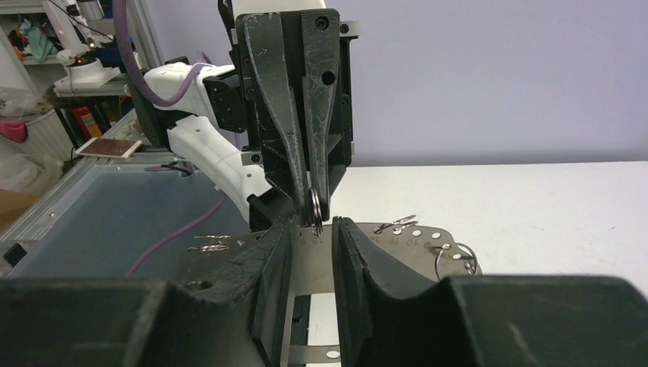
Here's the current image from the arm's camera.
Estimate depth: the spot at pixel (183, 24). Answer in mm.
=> approximately 592 mm
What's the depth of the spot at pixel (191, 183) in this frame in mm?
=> approximately 714 mm
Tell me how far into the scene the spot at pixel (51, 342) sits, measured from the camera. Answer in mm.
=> approximately 30 mm
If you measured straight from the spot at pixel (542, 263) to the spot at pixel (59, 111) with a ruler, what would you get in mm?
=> approximately 2079 mm
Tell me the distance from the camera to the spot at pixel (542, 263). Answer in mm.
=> approximately 511 mm
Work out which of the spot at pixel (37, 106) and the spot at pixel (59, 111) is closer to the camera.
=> the spot at pixel (59, 111)
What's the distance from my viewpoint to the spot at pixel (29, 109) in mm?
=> approximately 2123 mm
